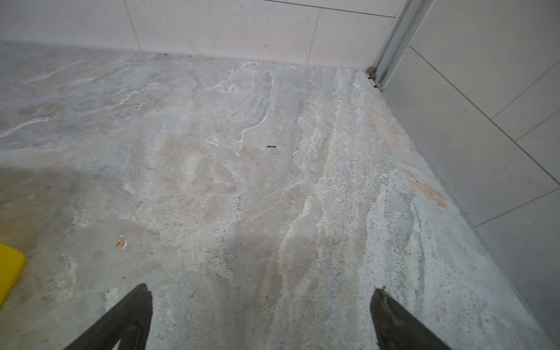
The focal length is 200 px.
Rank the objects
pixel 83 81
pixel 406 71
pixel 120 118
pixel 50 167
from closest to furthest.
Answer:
pixel 50 167 → pixel 120 118 → pixel 83 81 → pixel 406 71

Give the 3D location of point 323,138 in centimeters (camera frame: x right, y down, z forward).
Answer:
(6.8, -5.6, 26.1)

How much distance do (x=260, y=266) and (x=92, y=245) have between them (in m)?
0.138

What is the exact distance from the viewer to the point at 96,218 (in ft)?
0.564

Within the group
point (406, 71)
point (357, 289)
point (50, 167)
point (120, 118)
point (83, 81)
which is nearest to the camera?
point (357, 289)

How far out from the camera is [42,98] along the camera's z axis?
0.247 meters

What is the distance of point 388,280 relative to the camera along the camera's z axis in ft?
0.551

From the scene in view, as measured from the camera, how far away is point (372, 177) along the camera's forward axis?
23.2 cm

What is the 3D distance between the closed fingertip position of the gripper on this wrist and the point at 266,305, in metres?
0.066

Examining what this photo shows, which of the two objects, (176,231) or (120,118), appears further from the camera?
(120,118)

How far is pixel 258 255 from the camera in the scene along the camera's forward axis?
0.169 meters

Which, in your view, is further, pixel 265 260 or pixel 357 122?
pixel 357 122

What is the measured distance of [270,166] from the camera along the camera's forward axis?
22.4 cm

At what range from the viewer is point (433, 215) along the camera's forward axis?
0.211 metres

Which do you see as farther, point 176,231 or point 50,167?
point 50,167

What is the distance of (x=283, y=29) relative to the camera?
13.58 inches

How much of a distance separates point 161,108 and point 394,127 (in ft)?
1.096

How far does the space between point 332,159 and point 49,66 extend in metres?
0.424

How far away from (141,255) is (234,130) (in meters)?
0.161

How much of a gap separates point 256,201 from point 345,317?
0.384 feet

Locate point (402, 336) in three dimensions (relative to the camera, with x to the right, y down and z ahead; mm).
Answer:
(51, 56, 76)

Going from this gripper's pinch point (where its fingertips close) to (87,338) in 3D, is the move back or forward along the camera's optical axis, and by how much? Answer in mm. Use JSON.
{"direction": "back", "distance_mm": 38}

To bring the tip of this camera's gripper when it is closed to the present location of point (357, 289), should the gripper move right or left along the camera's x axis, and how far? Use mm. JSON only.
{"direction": "right", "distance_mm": 71}

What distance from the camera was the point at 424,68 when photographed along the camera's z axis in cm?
32.6

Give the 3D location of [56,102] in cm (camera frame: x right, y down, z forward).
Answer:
(-27.2, -9.7, 24.6)

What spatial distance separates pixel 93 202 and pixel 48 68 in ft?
0.839

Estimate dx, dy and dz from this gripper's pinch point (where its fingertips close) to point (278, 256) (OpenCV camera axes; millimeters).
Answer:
(6, 9, 76)
